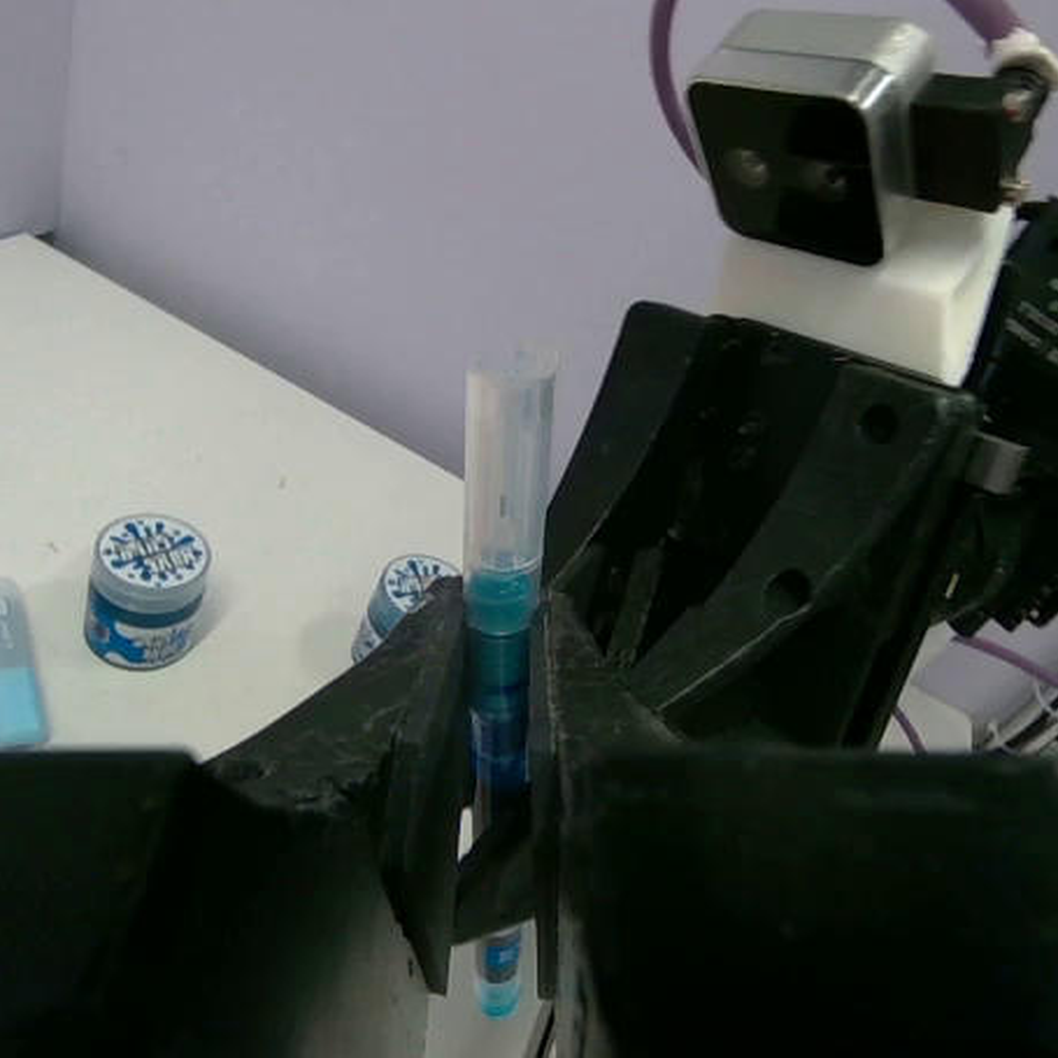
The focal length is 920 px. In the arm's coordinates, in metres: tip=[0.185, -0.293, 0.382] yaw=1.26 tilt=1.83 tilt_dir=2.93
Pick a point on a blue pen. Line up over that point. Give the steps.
Blue pen: at (17, 715)
Where the gripper would land: below the picture
Error right in the picture ≈ -0.148 m
Error up in the picture ≈ 0.213 m
Picture right, in the arm's axes = (cos(yaw), sin(yaw)) = (cos(1.26), sin(1.26)) = (0.306, 0.952)
Picture up, in the arm's axes = (-sin(yaw), cos(yaw)) = (-0.952, 0.306)
Move = error right · picture right + error up · picture up = -0.148 · (0.306, 0.952) + 0.213 · (-0.952, 0.306) = (-0.248, -0.076) m
Goal = tip + move = (0.185, -0.293) + (-0.248, -0.076) = (-0.063, -0.369) m
Length of the move = √((-0.248)² + (-0.076)²) = 0.259 m
Already lined up (within 0.02 m)? 0.259 ≥ 0.02, so no
